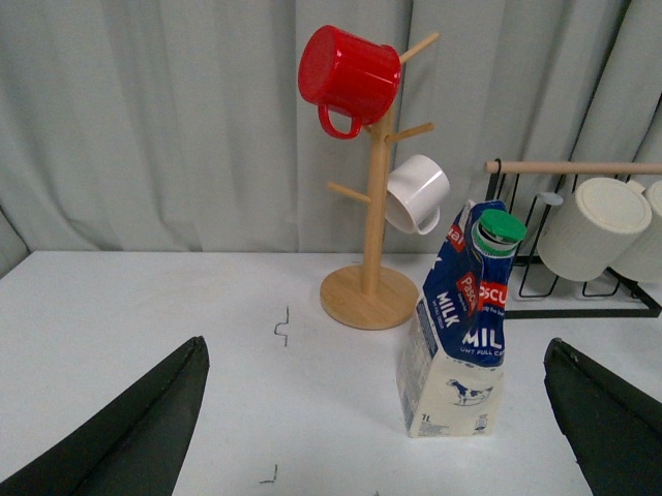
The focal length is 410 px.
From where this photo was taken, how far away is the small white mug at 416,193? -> ~46.0 cm
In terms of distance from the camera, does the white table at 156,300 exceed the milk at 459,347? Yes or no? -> yes
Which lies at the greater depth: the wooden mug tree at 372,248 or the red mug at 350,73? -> the wooden mug tree
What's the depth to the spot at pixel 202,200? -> ~56.0 cm
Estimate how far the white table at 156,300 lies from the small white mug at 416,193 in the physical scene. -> ~35.4 cm
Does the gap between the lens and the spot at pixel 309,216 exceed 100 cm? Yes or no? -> no
